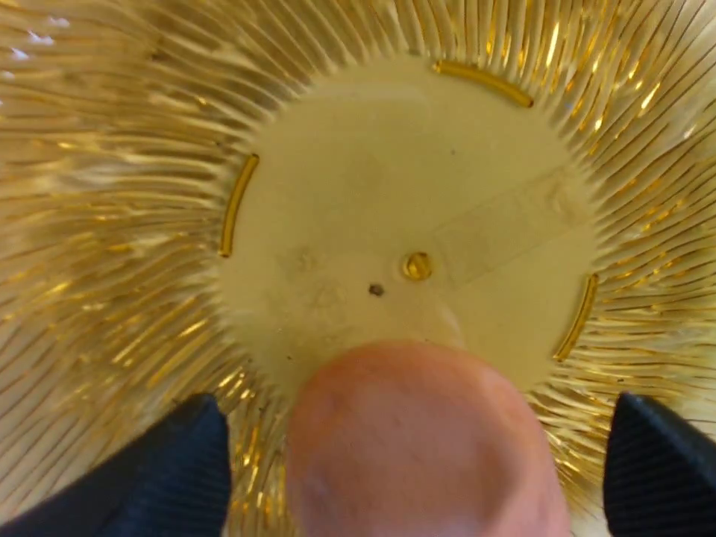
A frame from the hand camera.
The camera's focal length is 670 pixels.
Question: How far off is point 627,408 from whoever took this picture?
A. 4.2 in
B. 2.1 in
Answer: A.

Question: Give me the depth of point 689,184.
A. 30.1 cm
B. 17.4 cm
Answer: B.

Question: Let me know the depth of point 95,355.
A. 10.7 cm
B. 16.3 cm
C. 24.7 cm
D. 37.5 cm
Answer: B.

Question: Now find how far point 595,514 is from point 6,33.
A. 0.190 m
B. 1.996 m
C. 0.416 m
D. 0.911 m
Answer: A.

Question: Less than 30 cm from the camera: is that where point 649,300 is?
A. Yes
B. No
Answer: A.

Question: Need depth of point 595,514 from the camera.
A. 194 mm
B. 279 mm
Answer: A.

